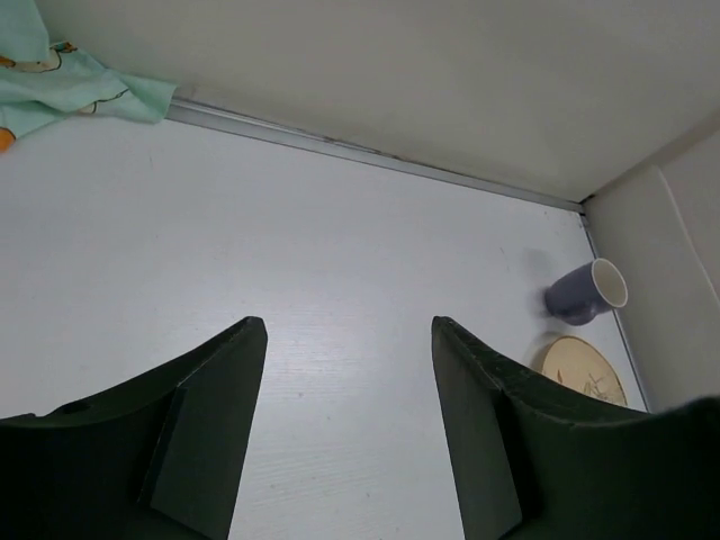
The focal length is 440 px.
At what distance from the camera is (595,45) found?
1.820ft

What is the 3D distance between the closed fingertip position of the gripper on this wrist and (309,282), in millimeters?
387

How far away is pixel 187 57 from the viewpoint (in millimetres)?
492

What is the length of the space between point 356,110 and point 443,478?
0.49 m

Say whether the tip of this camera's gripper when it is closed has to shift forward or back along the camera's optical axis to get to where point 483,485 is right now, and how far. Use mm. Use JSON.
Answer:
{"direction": "back", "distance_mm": 62}

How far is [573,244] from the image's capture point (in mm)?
853

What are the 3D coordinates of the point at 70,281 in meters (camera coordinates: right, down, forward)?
(-0.274, 0.005, 0.408)

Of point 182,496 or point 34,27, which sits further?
point 34,27

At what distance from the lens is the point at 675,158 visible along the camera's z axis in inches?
31.94

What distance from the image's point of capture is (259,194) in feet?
1.79

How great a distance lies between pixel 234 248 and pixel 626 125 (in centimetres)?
66.0

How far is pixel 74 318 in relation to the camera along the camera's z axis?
39.9 cm

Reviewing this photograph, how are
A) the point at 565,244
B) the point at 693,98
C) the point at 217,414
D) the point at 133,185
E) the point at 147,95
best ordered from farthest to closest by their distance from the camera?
the point at 565,244 → the point at 693,98 → the point at 147,95 → the point at 133,185 → the point at 217,414

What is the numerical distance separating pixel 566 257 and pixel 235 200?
24.11 inches

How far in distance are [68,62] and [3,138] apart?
0.11 meters

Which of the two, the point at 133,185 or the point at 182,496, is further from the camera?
the point at 133,185

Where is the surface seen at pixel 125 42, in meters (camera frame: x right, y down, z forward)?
(-0.253, -0.250, 0.464)

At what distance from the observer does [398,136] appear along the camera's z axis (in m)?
0.67

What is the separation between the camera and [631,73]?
61.2 cm

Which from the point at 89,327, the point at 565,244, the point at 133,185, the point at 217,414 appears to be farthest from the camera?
the point at 565,244

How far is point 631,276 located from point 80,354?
919mm

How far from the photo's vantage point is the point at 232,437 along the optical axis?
11.3cm

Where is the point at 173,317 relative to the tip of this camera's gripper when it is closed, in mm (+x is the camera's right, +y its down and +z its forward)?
(-184, 25, 291)

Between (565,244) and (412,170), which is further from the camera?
(565,244)

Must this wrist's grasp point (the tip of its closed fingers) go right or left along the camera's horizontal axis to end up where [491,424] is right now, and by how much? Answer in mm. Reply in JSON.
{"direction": "right", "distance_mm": 29}

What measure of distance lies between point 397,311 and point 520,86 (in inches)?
13.94

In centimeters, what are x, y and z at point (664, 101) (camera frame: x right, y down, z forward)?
(47.1, -27.3, 68.1)
